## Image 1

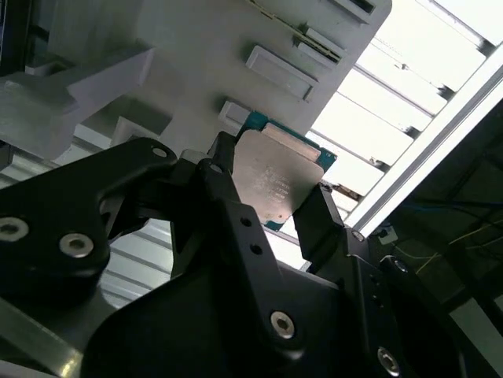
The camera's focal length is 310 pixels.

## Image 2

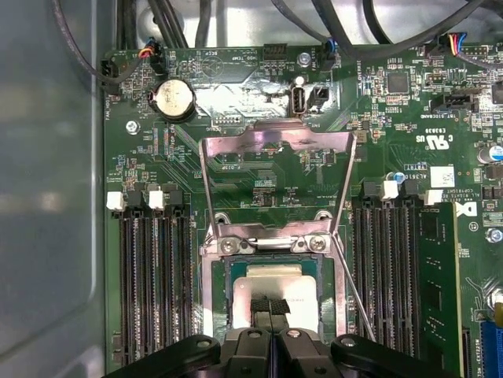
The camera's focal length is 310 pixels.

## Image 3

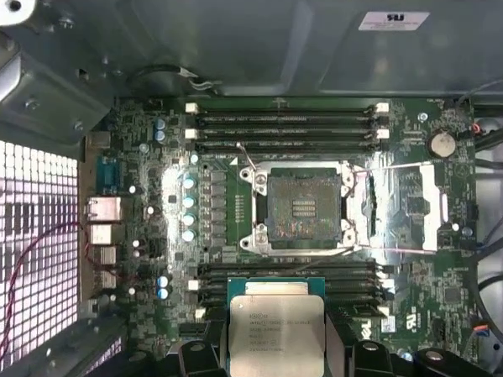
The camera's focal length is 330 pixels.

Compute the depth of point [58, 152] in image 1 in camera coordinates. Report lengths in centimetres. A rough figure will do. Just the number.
14
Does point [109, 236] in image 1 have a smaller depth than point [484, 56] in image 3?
Yes.
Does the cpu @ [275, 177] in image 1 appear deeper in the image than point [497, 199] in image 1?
No.
